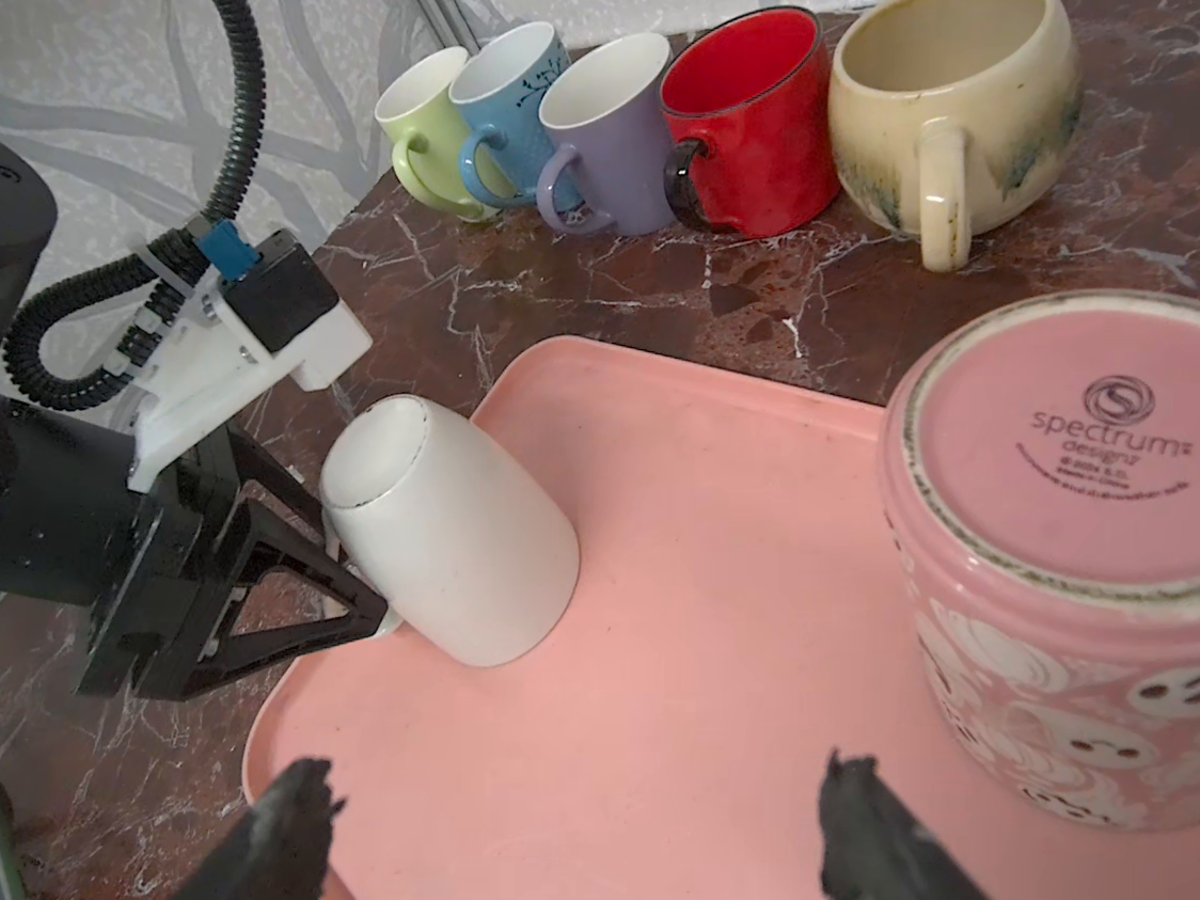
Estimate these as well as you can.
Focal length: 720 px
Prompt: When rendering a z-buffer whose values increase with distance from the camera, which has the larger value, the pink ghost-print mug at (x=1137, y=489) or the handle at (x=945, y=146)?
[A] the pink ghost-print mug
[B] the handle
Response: B

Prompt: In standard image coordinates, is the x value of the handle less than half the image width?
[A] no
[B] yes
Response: A

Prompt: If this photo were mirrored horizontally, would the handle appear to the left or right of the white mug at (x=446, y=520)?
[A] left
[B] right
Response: A

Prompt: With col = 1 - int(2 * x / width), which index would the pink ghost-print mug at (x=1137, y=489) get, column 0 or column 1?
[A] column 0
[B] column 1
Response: A

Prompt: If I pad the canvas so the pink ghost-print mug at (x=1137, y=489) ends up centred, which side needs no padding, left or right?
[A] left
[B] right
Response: A

